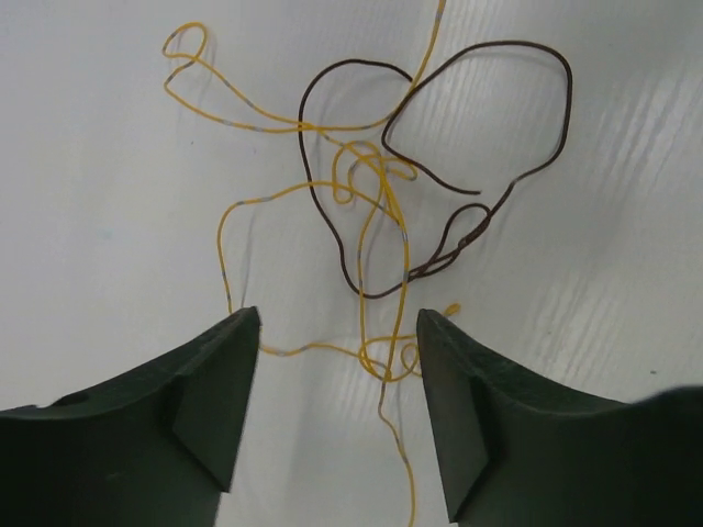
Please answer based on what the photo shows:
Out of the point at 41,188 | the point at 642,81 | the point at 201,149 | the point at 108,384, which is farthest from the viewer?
the point at 41,188

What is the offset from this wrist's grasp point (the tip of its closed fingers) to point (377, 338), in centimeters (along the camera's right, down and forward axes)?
(1.7, 1.7, 5.6)

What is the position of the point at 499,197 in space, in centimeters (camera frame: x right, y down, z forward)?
(6.3, -3.1, 18.6)

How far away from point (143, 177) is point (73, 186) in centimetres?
4.6

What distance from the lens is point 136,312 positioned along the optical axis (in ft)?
0.774

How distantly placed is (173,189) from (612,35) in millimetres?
210

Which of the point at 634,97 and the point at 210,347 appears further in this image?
the point at 634,97

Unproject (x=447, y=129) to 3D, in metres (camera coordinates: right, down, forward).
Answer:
(0.041, -0.062, 0.187)

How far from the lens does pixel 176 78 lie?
214 mm

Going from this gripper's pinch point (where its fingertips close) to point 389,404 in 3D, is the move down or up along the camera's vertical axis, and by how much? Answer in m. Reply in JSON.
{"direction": "down", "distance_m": 0.049}

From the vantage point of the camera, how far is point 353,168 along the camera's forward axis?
19.9 cm

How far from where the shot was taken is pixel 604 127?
173mm

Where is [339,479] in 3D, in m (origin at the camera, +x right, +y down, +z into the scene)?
(-0.008, 0.107, 0.219)

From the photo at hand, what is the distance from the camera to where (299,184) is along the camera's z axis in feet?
0.676

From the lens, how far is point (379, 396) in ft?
0.684

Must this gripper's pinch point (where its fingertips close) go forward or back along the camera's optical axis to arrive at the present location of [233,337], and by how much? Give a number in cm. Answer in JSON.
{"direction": "back", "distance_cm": 3.3}

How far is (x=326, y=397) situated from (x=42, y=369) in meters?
0.179

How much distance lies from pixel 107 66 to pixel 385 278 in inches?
7.19

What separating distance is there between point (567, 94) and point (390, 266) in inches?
4.05

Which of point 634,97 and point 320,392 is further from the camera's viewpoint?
point 320,392

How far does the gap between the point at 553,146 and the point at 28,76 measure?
0.275 meters

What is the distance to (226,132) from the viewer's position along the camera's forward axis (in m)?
0.211

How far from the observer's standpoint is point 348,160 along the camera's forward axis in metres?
0.199

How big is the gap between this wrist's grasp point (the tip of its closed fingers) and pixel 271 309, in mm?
76

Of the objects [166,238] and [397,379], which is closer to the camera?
[397,379]

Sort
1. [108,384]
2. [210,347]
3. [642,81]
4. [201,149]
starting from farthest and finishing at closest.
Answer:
[201,149] > [642,81] > [210,347] > [108,384]

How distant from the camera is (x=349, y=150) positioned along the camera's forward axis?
0.198m
